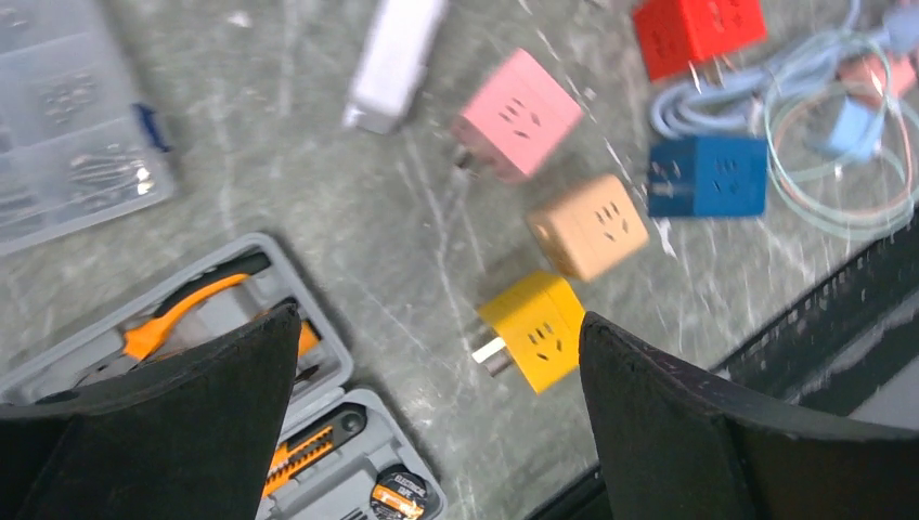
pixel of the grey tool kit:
column 326, row 434
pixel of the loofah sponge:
not visible
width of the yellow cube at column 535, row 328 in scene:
2 inches
